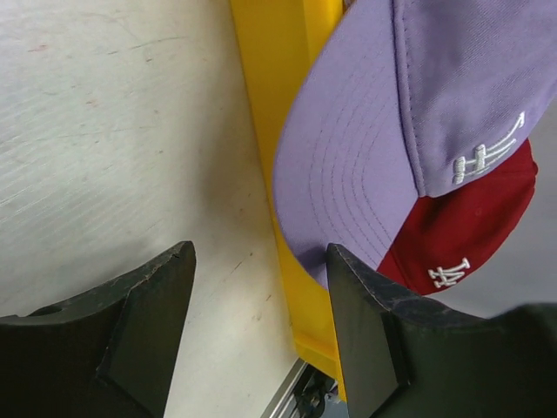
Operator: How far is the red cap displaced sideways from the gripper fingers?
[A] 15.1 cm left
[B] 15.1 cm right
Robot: B
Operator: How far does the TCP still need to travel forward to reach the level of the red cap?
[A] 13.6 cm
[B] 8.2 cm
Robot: B
